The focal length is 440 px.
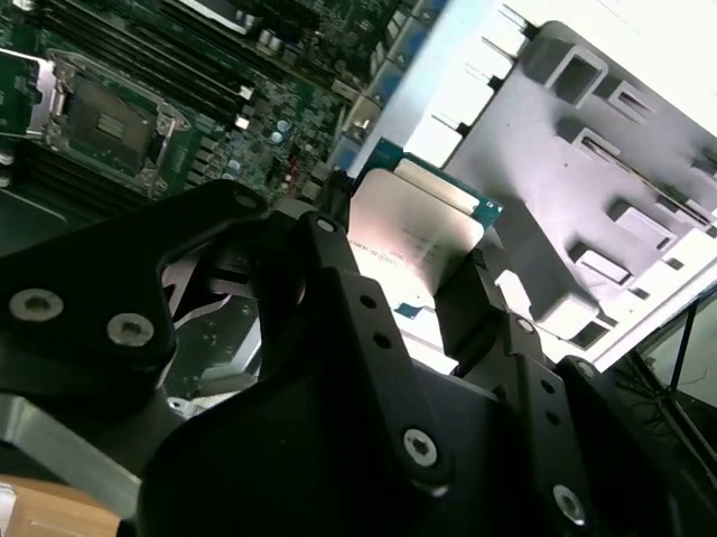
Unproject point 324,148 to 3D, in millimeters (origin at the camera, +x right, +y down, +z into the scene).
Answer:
(-24, -87, 328)

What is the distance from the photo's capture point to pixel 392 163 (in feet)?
0.463

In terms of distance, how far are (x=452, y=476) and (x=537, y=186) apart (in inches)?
13.36

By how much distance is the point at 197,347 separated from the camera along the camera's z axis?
0.318m

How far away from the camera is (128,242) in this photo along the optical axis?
0.081m

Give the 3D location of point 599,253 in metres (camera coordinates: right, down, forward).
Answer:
(0.212, -0.011, 0.385)

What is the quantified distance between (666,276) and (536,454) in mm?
427

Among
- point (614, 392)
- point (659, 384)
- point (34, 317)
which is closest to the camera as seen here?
point (34, 317)

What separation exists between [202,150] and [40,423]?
0.296 metres

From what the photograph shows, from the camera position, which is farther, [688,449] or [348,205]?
[688,449]

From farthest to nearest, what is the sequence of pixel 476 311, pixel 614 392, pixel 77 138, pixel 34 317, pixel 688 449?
pixel 688 449, pixel 77 138, pixel 476 311, pixel 614 392, pixel 34 317

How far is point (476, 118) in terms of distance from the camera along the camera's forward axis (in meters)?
0.335

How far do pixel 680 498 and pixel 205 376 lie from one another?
0.823 ft

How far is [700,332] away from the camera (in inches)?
52.35

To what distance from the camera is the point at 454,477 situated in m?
0.062

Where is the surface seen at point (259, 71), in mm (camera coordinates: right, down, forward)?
(-67, -133, 301)

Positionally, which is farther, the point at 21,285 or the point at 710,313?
the point at 710,313

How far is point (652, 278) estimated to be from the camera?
41.3cm

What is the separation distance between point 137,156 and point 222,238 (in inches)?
11.09

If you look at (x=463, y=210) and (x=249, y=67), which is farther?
(x=249, y=67)

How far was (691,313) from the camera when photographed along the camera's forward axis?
4.008ft

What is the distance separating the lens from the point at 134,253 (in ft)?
0.261
